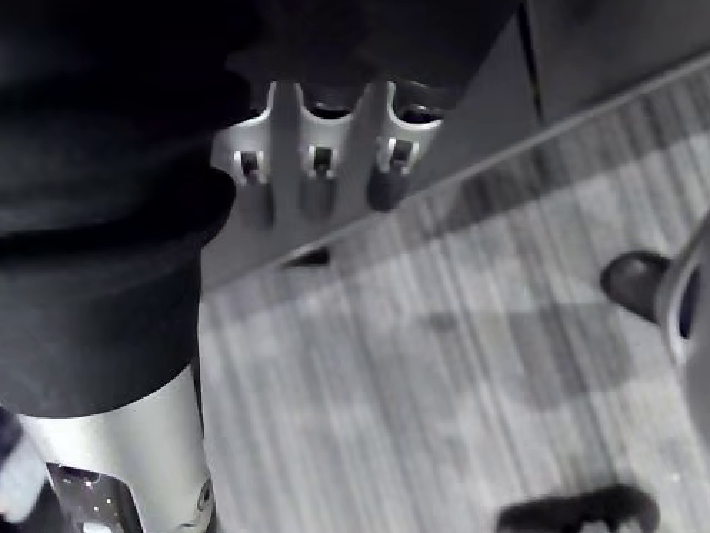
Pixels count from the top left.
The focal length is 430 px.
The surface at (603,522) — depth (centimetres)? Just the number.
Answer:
52.2
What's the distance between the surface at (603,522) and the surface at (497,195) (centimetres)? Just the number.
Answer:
42.6
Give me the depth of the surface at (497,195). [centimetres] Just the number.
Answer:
58.5
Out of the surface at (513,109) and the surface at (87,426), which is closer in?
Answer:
surface at (87,426)
